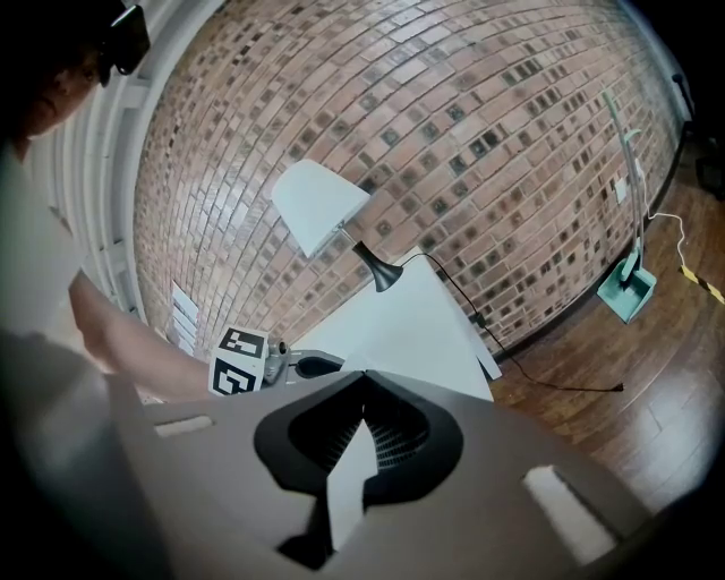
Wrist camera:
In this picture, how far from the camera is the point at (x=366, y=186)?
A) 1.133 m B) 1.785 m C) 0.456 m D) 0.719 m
C) 0.456 m

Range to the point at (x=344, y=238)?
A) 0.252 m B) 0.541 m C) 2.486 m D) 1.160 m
B) 0.541 m

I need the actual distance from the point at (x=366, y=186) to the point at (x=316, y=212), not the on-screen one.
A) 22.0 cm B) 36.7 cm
A) 22.0 cm

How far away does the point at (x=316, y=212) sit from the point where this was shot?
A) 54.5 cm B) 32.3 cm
B) 32.3 cm

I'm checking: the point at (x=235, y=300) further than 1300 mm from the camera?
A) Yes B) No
B) No

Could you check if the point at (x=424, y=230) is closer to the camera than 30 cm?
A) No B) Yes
A) No

